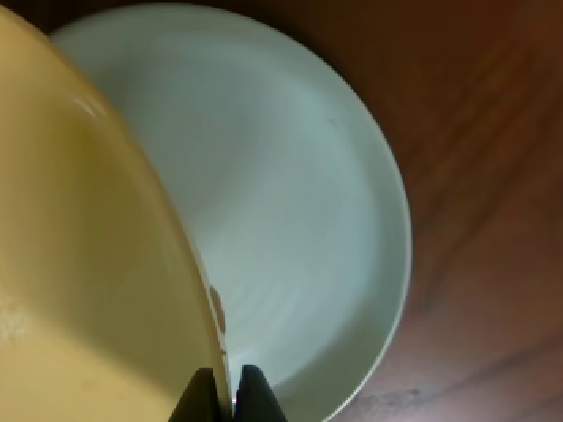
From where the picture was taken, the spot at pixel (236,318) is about 22 cm away.
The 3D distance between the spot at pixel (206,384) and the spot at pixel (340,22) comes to 17 cm.
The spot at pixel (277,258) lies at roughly 22 cm from the camera.
